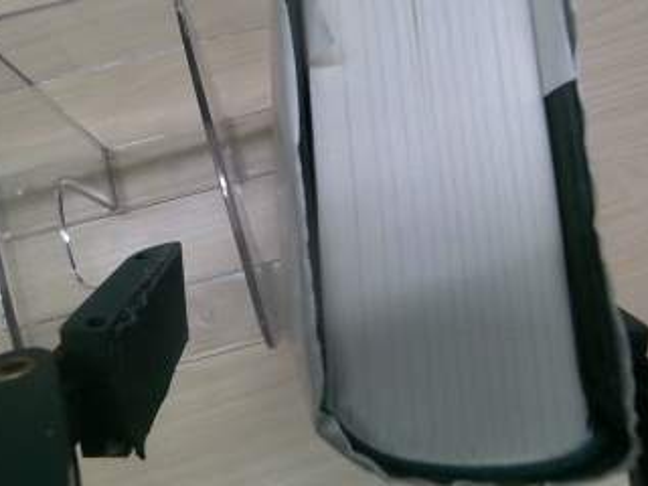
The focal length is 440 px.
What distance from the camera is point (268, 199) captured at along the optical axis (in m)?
0.276

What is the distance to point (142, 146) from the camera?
0.270 meters

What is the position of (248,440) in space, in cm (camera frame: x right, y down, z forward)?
(-4.5, 11.6, 25.4)

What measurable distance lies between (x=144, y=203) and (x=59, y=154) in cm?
6.2

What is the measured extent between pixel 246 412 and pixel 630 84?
12.71 inches

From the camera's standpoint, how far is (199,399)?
25.4 cm

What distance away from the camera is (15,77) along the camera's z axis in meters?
0.175

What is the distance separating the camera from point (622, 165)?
0.971 feet

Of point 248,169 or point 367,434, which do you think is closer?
point 367,434

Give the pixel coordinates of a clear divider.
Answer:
(225, 183)

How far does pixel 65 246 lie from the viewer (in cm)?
25.8

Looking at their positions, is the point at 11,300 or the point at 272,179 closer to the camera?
the point at 11,300

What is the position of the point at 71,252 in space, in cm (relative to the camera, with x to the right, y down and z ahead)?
(-15.6, 0.6, 25.8)

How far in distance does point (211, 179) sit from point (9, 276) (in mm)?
147

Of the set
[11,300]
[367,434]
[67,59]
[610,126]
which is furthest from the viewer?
[610,126]

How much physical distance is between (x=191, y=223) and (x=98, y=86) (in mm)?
112

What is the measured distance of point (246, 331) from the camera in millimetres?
261

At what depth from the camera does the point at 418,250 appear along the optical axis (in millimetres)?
69
